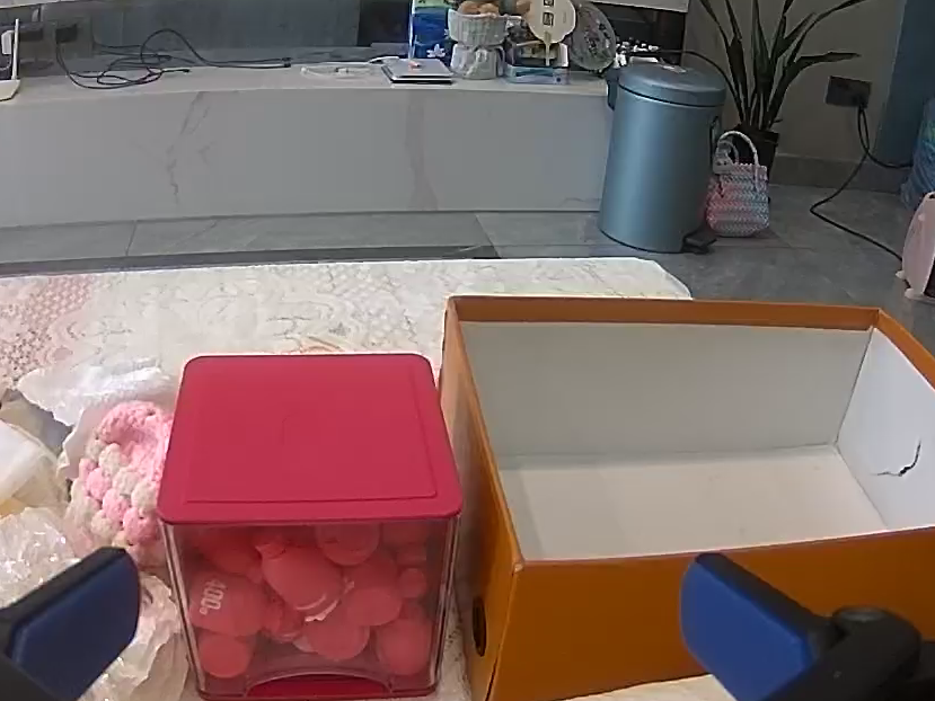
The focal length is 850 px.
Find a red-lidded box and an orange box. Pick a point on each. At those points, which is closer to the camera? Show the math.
Red-lidded box: at (310, 500), depth ≈ 31.5 cm
Orange box: at (624, 440), depth ≈ 52.7 cm
Comparison: 31.5 < 52.7
Closer: red-lidded box
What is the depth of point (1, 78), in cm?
175.7
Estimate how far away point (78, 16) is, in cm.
180.0
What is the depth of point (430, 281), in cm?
73.9
